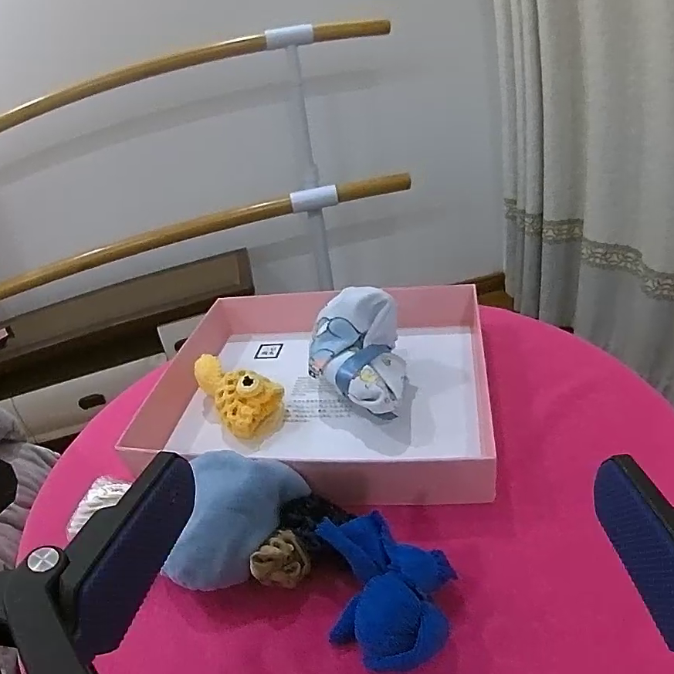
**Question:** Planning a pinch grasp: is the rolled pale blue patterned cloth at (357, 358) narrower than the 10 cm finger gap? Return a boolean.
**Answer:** true

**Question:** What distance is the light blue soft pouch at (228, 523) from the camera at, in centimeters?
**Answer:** 24.6 cm

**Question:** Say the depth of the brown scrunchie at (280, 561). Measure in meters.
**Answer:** 0.249 m

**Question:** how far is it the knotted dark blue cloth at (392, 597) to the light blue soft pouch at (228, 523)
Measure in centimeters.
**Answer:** 10.2 cm

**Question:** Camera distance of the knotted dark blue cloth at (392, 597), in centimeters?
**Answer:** 21.7 cm

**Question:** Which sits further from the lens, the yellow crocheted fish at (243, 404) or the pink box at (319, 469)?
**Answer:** the yellow crocheted fish

